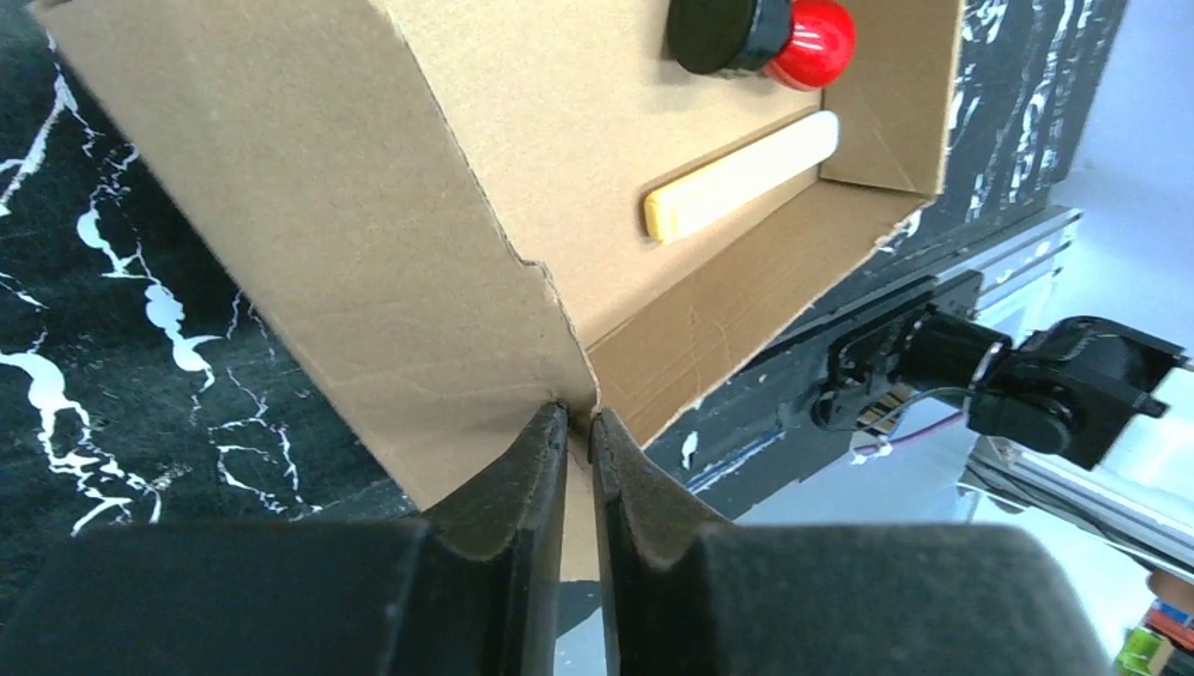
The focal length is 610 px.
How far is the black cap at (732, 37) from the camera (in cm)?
22.7
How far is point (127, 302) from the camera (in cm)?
16.5
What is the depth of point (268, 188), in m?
0.112
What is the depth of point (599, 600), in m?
0.357
